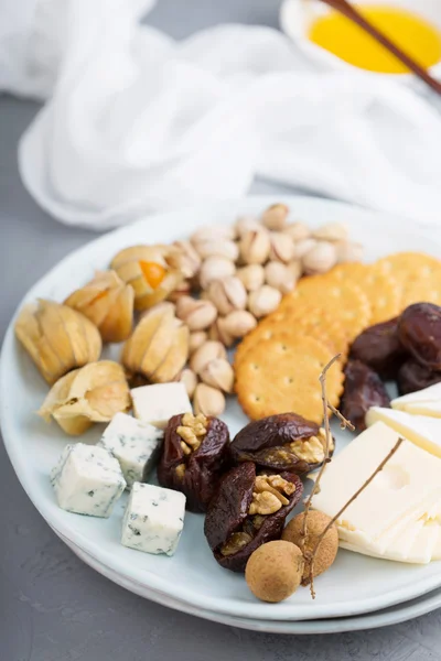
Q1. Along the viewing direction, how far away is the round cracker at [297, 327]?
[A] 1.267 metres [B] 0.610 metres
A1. [B] 0.610 metres

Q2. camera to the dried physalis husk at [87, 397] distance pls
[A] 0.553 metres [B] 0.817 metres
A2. [A] 0.553 metres

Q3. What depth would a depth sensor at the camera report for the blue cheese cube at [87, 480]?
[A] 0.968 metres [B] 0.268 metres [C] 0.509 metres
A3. [C] 0.509 metres

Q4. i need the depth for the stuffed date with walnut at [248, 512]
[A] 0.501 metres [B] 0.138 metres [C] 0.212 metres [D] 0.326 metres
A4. [A] 0.501 metres

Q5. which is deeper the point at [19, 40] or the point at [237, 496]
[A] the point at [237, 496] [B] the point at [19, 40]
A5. [B] the point at [19, 40]

